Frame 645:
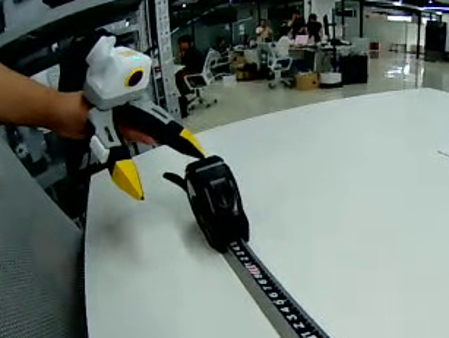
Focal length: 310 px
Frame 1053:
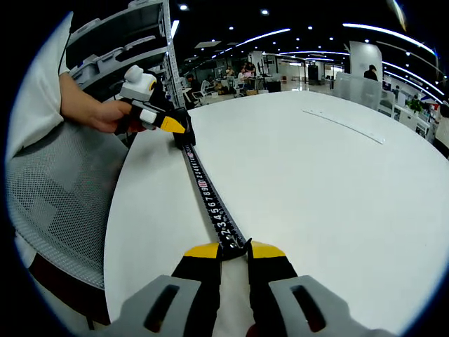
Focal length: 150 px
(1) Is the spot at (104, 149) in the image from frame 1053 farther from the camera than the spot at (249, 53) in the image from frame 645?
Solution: No
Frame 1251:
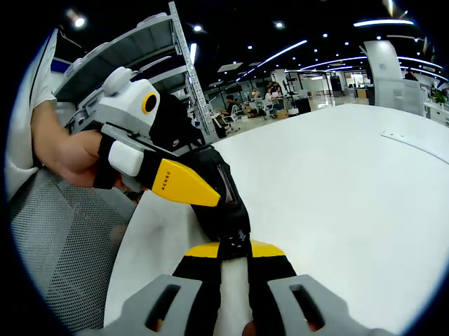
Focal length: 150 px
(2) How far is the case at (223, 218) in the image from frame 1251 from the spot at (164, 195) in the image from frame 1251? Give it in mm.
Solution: 52
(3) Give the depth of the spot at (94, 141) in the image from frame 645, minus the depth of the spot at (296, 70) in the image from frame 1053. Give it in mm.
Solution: -4192
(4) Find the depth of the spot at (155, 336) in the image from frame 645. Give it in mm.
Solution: 234
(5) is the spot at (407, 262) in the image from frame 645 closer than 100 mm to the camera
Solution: No
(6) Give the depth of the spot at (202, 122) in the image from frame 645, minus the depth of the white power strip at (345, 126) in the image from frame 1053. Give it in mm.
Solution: 3382
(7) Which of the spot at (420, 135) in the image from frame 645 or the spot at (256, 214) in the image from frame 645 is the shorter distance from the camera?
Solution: spot at (256, 214) in the image from frame 645
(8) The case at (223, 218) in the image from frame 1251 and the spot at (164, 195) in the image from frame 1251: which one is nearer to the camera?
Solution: spot at (164, 195) in the image from frame 1251
